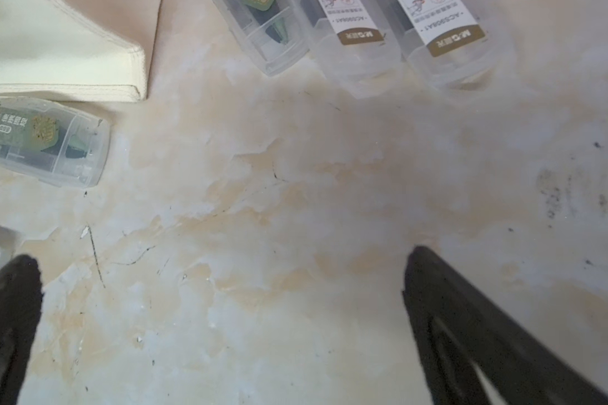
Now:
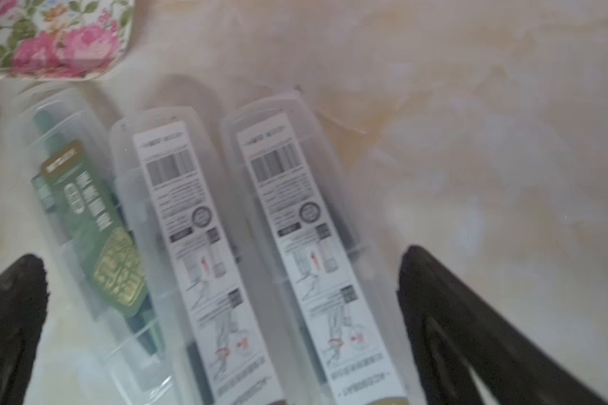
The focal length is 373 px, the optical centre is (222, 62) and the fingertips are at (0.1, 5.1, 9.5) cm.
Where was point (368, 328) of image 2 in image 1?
out of view
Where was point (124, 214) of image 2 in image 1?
out of view
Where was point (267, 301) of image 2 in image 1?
out of view
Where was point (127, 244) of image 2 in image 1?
out of view
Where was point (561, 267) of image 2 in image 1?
out of view
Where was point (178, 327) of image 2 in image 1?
out of view
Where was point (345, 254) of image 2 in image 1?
out of view
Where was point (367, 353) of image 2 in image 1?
[444, 4]
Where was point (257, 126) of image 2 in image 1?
out of view
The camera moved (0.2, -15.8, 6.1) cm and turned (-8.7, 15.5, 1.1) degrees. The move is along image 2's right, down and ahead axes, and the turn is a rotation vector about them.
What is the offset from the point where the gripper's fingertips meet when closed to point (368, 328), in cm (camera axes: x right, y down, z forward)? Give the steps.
Same point in image 1: out of view, so can't triangulate
Depth ≈ 14.1 cm
Right of the camera ≈ 5.6 cm
Down from the camera ≈ 9.4 cm
Offset = (right, down, depth) - fingertips = (5.6, 9.4, 14.1) - (0.1, 5.1, 9.5) = (5.5, 4.3, 4.6) cm
Would the fingertips close on that exact spot? no
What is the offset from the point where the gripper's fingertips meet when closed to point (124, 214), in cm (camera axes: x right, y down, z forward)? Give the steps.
Same point in image 1: out of view, so can't triangulate
Depth ≈ 16.3 cm
Right of the camera ≈ -4.3 cm
Down from the camera ≈ 6.2 cm
Offset = (right, down, depth) - fingertips = (-4.3, 6.2, 16.3) - (0.1, 5.1, 9.5) = (-4.4, 1.1, 6.8) cm
Would the fingertips close on that exact spot? no
